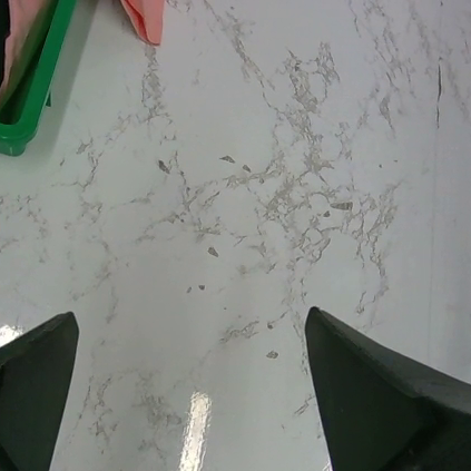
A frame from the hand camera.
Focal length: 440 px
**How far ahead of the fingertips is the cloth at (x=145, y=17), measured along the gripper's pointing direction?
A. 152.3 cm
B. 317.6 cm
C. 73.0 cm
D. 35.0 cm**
D

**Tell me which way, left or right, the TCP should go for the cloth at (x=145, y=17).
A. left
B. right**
A

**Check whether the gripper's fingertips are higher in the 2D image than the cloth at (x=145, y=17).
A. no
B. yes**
A

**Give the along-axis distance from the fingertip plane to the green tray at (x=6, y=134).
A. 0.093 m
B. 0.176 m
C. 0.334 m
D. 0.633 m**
B

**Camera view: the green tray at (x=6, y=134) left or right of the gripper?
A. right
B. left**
B

